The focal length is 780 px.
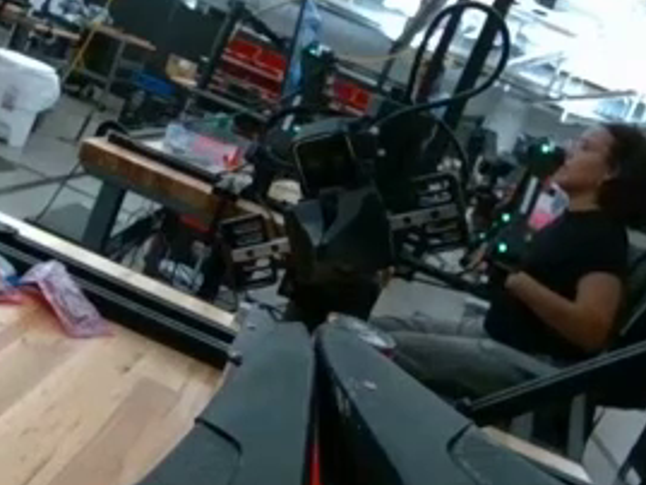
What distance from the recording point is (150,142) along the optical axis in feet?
6.799

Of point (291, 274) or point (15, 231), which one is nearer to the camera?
point (291, 274)

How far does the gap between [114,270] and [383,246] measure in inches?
16.60

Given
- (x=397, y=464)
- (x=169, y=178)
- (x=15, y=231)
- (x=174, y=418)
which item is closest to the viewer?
(x=397, y=464)

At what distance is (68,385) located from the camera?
57.9 cm

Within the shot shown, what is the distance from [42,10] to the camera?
201.61 inches

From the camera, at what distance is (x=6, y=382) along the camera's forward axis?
0.542m

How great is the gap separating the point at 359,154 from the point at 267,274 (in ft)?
0.379

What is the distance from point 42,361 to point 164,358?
0.449 ft

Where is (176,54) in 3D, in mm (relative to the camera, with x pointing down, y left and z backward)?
(-1264, 990, -5126)

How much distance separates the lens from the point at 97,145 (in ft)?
5.864

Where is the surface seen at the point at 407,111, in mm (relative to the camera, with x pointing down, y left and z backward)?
(-103, -64, -621)

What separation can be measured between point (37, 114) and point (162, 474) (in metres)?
5.756

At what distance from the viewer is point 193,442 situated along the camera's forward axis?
0.070 metres

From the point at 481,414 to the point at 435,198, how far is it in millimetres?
261

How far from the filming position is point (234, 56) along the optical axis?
3.409 m

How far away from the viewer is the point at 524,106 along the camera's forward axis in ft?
16.377

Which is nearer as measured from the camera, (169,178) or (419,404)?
(419,404)

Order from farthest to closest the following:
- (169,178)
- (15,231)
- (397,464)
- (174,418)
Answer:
(169,178)
(15,231)
(174,418)
(397,464)

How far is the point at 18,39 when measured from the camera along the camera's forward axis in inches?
211.80

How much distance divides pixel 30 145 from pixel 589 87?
152.33 inches

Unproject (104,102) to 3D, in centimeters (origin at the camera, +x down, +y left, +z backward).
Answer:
(-99.4, 155.2, -536.5)

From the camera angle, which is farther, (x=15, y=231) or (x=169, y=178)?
(x=169, y=178)
